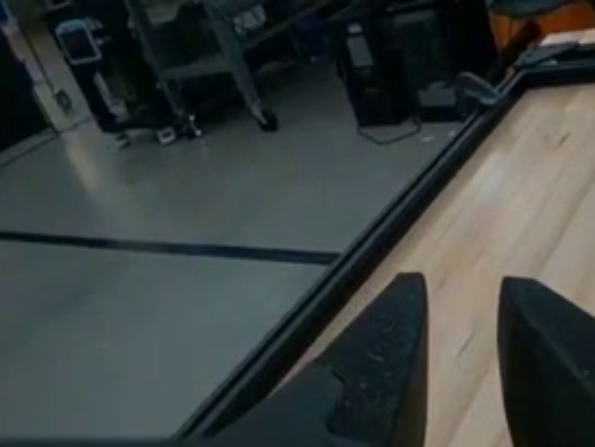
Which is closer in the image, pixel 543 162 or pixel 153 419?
pixel 543 162

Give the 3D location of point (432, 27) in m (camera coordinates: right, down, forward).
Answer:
(0.598, -0.868, 3.034)

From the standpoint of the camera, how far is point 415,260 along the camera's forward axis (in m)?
0.537

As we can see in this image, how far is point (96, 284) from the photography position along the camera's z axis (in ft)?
9.838

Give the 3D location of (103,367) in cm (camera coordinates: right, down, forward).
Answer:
(-60.7, 45.7, 240.5)

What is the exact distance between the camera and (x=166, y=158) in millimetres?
4189

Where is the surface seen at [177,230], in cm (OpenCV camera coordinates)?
(-50.7, 2.4, 319.9)

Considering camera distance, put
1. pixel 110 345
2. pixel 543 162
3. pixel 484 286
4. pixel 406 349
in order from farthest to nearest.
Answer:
pixel 110 345 > pixel 543 162 > pixel 484 286 > pixel 406 349

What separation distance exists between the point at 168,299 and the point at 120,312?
0.627ft

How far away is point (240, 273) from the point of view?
2629 millimetres

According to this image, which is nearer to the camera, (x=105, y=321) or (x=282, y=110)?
(x=105, y=321)

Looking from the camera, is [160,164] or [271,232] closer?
[271,232]

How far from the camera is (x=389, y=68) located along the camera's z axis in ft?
10.722

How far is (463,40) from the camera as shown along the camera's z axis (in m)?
3.105

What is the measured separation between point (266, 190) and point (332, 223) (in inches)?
23.85

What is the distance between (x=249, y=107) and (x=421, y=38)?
131.1 cm

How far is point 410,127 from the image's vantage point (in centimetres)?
326.0

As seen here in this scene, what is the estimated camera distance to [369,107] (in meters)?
3.455

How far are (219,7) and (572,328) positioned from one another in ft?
12.929

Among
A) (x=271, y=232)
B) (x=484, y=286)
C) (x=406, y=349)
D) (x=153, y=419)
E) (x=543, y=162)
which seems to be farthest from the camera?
(x=271, y=232)

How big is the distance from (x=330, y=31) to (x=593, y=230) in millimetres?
3107

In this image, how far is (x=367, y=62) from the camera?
3347mm

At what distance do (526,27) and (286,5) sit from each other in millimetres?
2007
